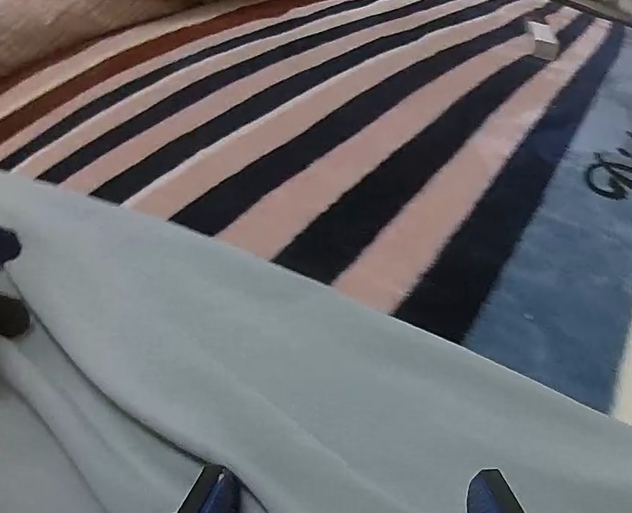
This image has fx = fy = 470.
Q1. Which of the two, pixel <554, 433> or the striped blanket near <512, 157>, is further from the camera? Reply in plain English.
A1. The striped blanket near <512, 157>, I'd say.

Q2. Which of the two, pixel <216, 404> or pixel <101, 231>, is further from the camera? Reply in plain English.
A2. Pixel <101, 231>, I'd say.

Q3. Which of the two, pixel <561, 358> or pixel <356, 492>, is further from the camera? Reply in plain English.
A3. Pixel <561, 358>, I'd say.

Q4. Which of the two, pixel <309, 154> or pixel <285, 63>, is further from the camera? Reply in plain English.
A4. Pixel <285, 63>, I'd say.

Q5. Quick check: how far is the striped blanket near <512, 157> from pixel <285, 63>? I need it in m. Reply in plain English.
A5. My estimate is 0.237 m.

